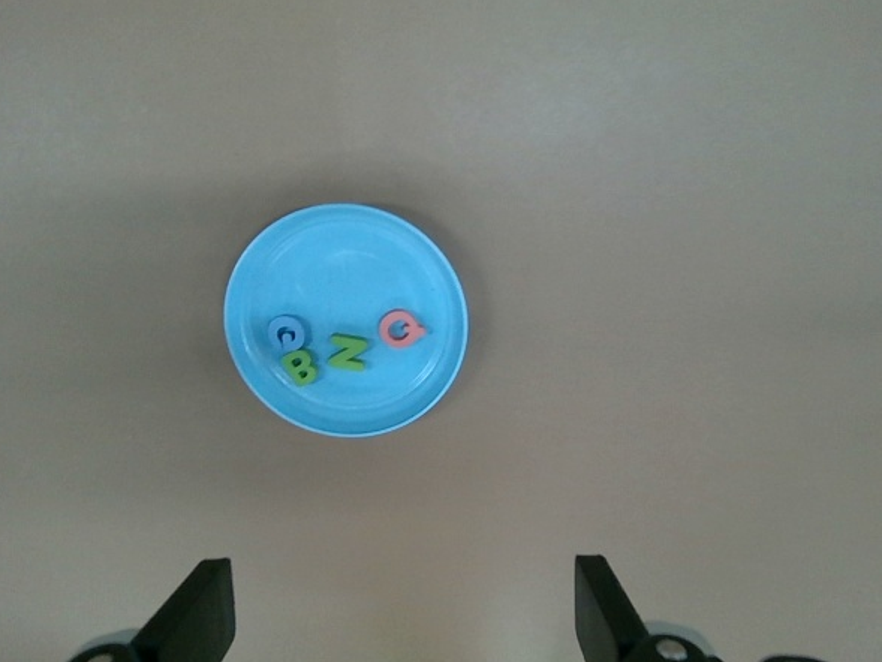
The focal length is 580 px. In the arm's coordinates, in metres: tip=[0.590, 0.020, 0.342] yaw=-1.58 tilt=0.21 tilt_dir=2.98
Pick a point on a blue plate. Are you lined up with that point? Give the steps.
Blue plate: at (346, 315)
Where the gripper would land: (436, 300)
Offset right in the picture ≈ -0.077 m
Offset up in the picture ≈ -0.013 m
Picture right, in the arm's axes = (cos(yaw), sin(yaw)) = (cos(-1.58), sin(-1.58)) = (-0.009, -1.000)
Picture up, in the arm's axes = (-sin(yaw), cos(yaw)) = (1.000, -0.009)
Move = offset right × picture right + offset up × picture up = -0.077 × (-0.009, -1.000) + (-0.013) × (1.000, -0.009) = (-0.012, 0.077) m
Target = tip + move = (0.590, 0.020) + (-0.012, 0.077) = (0.578, 0.097) m
Length of the move = √((-0.012)² + 0.077²) = 0.078 m
Lined up (within 0.02 m)? 0.078 ≥ 0.02, so no
